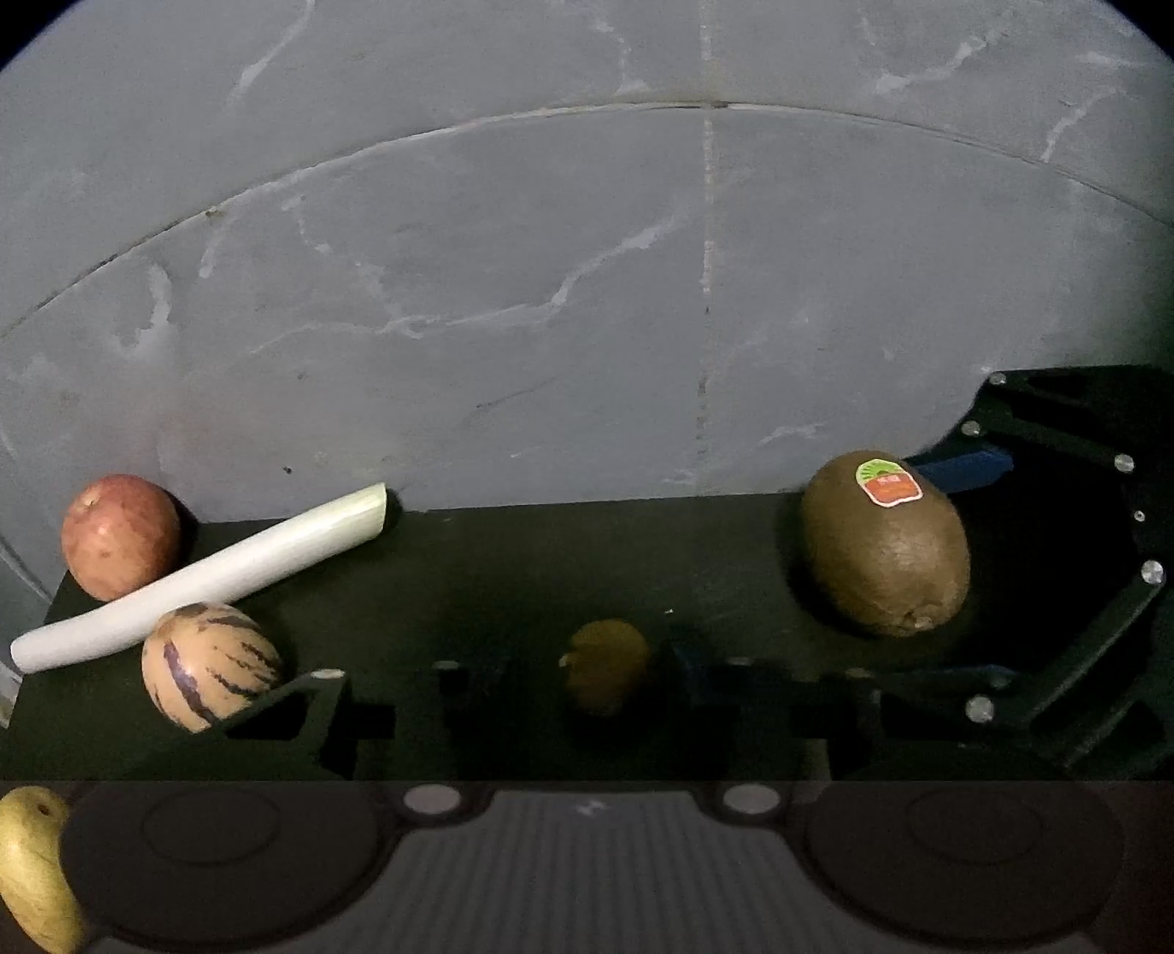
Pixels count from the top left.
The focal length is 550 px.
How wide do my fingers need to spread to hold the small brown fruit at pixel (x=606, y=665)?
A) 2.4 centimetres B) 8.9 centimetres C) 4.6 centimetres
A) 2.4 centimetres
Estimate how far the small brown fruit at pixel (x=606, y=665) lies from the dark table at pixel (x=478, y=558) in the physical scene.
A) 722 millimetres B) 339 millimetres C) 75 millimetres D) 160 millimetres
C) 75 millimetres
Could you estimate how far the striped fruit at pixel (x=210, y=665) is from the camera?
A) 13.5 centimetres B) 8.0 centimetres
A) 13.5 centimetres
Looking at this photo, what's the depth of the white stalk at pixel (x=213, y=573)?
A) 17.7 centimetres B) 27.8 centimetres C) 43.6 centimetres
A) 17.7 centimetres
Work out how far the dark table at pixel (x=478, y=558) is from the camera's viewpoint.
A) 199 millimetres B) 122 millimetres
A) 199 millimetres
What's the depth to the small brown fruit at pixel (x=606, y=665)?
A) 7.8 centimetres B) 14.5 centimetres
B) 14.5 centimetres
